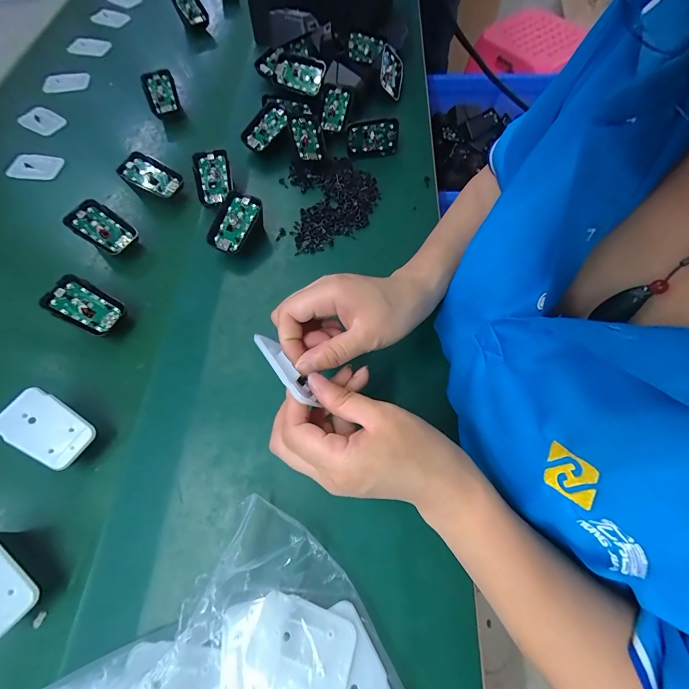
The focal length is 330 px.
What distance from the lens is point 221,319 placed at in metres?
0.36

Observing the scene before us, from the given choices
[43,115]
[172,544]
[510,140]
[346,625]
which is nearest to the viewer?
[346,625]

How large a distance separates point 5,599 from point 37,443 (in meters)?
0.11

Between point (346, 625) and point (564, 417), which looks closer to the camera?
point (564, 417)

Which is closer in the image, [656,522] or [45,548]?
[656,522]

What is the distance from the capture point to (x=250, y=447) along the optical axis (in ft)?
0.98

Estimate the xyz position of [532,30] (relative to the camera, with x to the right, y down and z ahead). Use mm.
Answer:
(593, -992, 1056)

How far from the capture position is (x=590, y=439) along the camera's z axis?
5.86 inches

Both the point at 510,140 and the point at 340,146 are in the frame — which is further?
the point at 340,146

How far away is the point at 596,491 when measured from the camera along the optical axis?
0.15m

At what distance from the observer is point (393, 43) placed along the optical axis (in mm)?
521

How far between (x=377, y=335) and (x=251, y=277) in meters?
0.21

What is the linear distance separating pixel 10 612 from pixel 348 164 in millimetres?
537

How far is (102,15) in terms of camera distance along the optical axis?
61.0 centimetres

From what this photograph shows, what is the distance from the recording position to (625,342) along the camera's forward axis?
0.13m

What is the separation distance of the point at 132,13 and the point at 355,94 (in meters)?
0.54

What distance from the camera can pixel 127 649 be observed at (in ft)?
0.75

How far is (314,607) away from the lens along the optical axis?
24.2 cm

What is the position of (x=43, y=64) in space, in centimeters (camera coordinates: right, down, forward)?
(-47.6, -44.2, 52.3)

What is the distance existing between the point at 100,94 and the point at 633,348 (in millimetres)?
790

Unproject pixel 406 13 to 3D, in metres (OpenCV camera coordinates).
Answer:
(0.102, -0.551, 0.555)

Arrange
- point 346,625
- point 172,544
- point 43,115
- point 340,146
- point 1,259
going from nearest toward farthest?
point 346,625 < point 172,544 < point 340,146 < point 43,115 < point 1,259

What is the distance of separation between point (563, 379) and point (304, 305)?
156 mm
